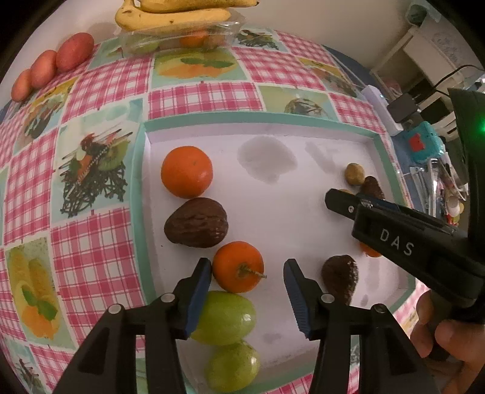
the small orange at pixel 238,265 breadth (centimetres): 3.4
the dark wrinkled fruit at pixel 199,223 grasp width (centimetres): 4.1
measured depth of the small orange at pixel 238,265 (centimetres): 11.2
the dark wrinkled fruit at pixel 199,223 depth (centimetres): 11.6
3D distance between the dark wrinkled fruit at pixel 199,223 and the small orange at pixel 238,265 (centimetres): 3.6
